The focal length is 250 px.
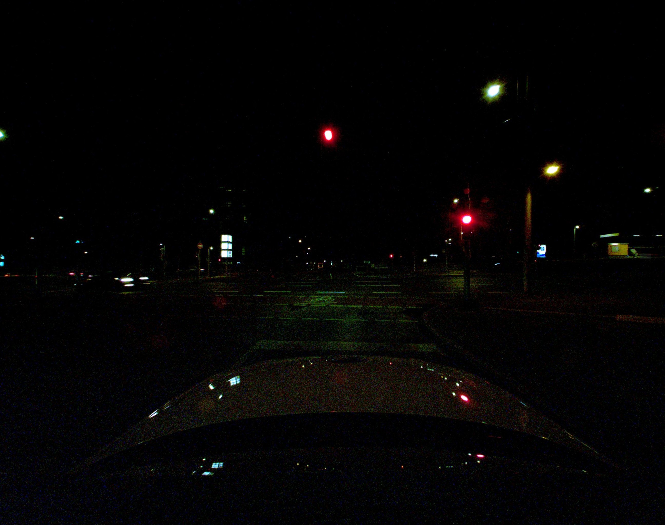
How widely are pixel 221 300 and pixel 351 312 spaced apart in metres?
5.90

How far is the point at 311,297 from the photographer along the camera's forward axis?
11.4 metres

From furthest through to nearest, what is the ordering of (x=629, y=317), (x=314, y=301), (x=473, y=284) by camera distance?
(x=473, y=284)
(x=314, y=301)
(x=629, y=317)

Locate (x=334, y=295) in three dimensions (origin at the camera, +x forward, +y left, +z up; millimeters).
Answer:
(11815, 141, -1643)

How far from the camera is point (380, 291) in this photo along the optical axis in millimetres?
13451

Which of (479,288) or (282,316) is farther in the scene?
(479,288)

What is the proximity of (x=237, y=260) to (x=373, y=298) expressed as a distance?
182 feet

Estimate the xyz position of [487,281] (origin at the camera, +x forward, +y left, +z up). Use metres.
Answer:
(17.85, -10.77, -1.46)

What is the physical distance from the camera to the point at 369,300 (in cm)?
1032

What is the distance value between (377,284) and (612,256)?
3544cm

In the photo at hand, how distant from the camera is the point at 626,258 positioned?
2982 cm

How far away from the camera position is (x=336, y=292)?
516 inches

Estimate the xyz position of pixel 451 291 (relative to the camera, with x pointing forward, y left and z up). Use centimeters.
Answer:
(1335, -614, -163)

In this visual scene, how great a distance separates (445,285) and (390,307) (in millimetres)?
9418

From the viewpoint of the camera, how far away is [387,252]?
5132 centimetres

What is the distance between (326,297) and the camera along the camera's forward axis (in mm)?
11260

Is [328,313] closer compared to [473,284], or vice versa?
[328,313]

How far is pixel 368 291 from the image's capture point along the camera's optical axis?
13.5 m

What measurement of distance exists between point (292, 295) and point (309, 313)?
15.2 ft

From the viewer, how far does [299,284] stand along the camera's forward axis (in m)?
18.5

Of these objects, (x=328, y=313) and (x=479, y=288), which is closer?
(x=328, y=313)

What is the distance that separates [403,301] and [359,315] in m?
3.51

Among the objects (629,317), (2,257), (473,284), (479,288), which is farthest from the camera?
(2,257)
